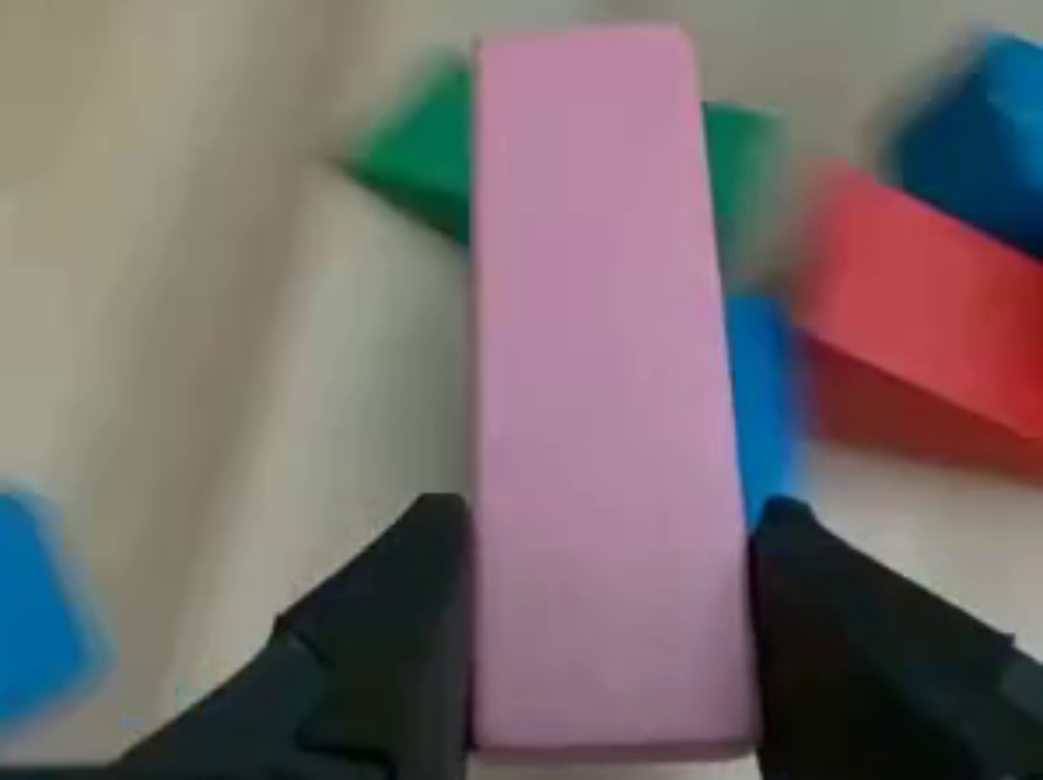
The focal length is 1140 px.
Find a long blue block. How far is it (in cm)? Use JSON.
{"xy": [1037, 145], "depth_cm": 16.0}
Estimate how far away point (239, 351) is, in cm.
16.9
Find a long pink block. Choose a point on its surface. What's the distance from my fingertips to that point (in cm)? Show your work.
Where the fingertips would meet: pixel (624, 538), depth ≈ 10.9 cm
Long pink block: pixel (607, 571), depth ≈ 9.9 cm
Ahead = object depth - fingertip depth = 9.9 - 10.9 = -1.0 cm
Right of the fingertips ≈ -0.2 cm
Down from the fingertips ≈ 0.1 cm
Straight-line distance = sqrt(ahead^2 + right^2 + down^2) = sqrt((-1.0)^2 + (-0.2)^2 + 0.1^2) = 1.0 cm
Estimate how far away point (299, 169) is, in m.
0.185
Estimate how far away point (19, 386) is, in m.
0.165
